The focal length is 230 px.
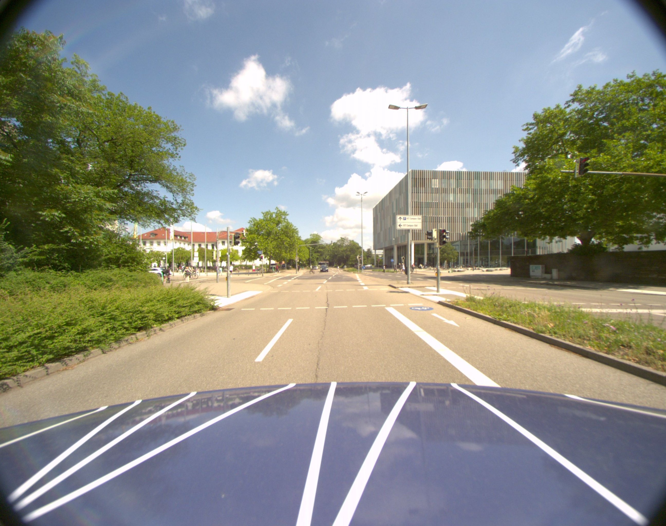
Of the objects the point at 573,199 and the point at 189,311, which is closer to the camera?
the point at 189,311

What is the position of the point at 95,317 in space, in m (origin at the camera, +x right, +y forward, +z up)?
(-4.77, 4.68, -1.05)

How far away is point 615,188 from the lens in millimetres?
13932

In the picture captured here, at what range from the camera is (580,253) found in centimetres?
1951

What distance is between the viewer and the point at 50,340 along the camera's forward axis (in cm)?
358

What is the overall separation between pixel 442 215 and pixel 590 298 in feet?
198

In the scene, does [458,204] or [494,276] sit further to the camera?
[458,204]

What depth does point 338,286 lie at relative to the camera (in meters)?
17.6

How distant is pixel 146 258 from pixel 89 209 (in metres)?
5.22

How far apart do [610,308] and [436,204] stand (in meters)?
63.7

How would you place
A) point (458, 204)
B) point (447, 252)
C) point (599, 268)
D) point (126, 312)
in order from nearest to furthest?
1. point (126, 312)
2. point (599, 268)
3. point (447, 252)
4. point (458, 204)

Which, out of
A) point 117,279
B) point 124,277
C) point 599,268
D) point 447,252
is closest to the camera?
point 117,279

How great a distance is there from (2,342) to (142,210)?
19152mm

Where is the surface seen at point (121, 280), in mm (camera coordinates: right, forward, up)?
(-11267, 12371, -776)

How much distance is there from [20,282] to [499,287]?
2388 centimetres

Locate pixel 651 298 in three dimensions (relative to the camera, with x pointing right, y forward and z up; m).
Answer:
(15.09, 11.11, -1.53)

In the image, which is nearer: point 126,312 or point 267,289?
point 126,312

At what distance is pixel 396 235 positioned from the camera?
7785 centimetres

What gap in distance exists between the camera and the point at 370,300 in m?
10.7

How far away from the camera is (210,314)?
830 cm

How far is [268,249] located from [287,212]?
10.1 m

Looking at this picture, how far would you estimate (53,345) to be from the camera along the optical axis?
12.2ft

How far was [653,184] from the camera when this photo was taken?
12.7 meters
